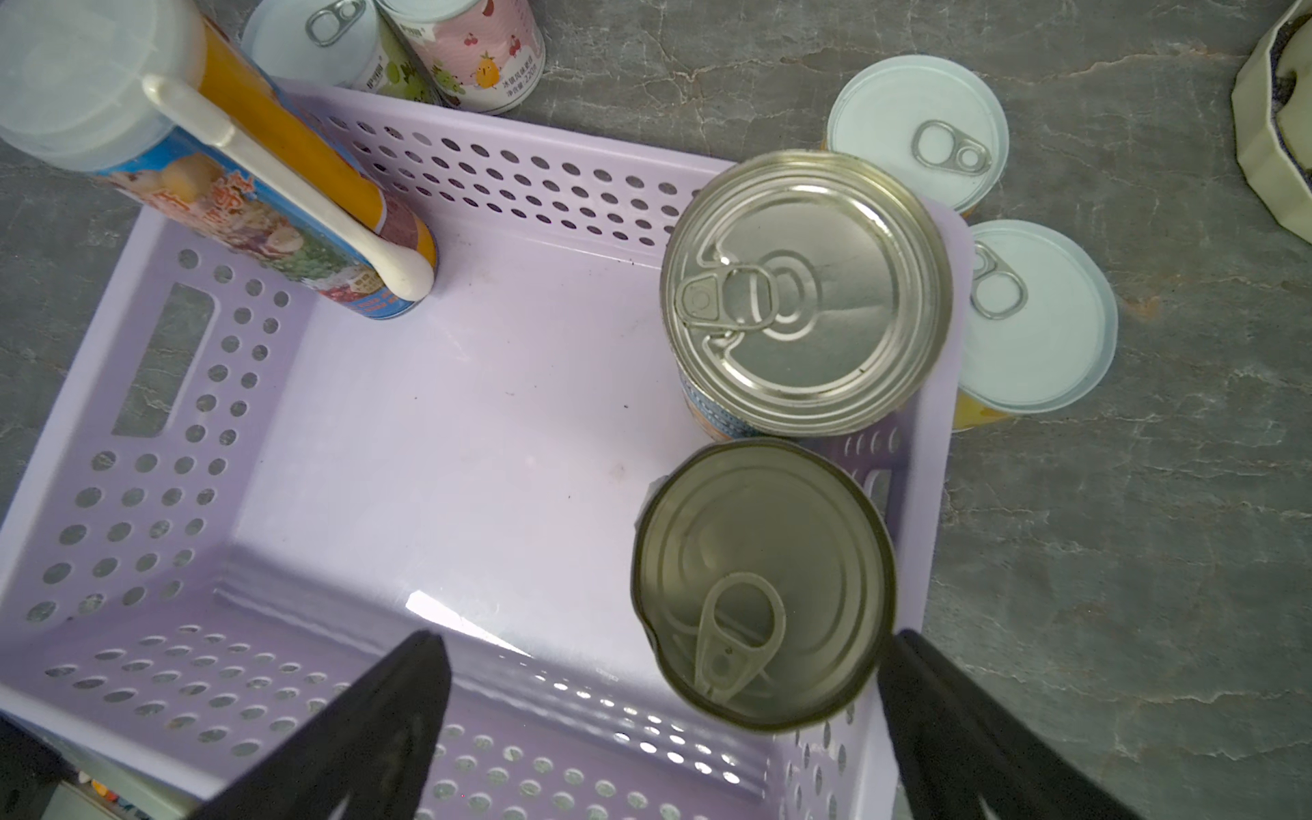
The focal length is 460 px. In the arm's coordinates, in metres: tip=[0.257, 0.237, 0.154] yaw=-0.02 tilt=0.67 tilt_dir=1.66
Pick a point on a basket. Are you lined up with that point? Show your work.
Basket: pixel (385, 476)
Going straight down, the gripper lands at: (671, 620)
Gap right in the picture ≈ -0.165 m
Gap up in the picture ≈ 0.042 m
Picture right, in the arm's axes = (cos(yaw), sin(yaw)) = (cos(-0.02), sin(-0.02)) = (1.000, -0.020)
Picture up, in the arm's axes = (-sin(yaw), cos(yaw)) = (0.020, 1.000)
Move = gap right × picture right + gap up × picture up = -0.165 × (1.000, -0.020) + 0.042 × (0.020, 1.000) = (-0.164, 0.045) m
New position = tip + move = (0.257, 0.237) + (-0.164, 0.045) = (0.093, 0.282) m
Length of the move = √((-0.164)² + 0.045²) = 0.170 m
Lined up (within 0.02 m)? 0.170 ≥ 0.02, so no
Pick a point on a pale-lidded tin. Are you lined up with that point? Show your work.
Pale-lidded tin: pixel (803, 271)
Going straight down, the gripper lands at: (671, 620)
Gap right in the picture ≈ 0.040 m
Gap up in the picture ≈ 0.095 m
Picture right, in the arm's axes = (cos(yaw), sin(yaw)) = (cos(-0.02), sin(-0.02)) = (1.000, -0.020)
Picture up, in the arm's axes = (-sin(yaw), cos(yaw)) = (0.020, 1.000)
Move = gap right × picture right + gap up × picture up = 0.040 × (1.000, -0.020) + 0.095 × (0.020, 1.000) = (0.042, 0.094) m
New position = tip + move = (0.257, 0.237) + (0.042, 0.094) = (0.299, 0.331) m
Length of the move = √(0.042² + 0.094²) = 0.103 m
Lined up (within 0.02 m)? 0.103 ≥ 0.02, so no
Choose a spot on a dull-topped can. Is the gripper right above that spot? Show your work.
Dull-topped can: pixel (475, 41)
Going straight down, the gripper lands at: (671, 620)
Gap right in the picture ≈ -0.109 m
Gap up in the picture ≈ 0.255 m
Picture right, in the arm's axes = (cos(yaw), sin(yaw)) = (cos(-0.02), sin(-0.02)) = (1.000, -0.020)
Picture up, in the arm's axes = (-sin(yaw), cos(yaw)) = (0.020, 1.000)
Move = gap right × picture right + gap up × picture up = -0.109 × (1.000, -0.020) + 0.255 × (0.020, 1.000) = (-0.104, 0.257) m
New position = tip + move = (0.257, 0.237) + (-0.104, 0.257) = (0.153, 0.494) m
Length of the move = √((-0.104)² + 0.257²) = 0.277 m
Lined up (within 0.02 m)? 0.277 ≥ 0.02, so no
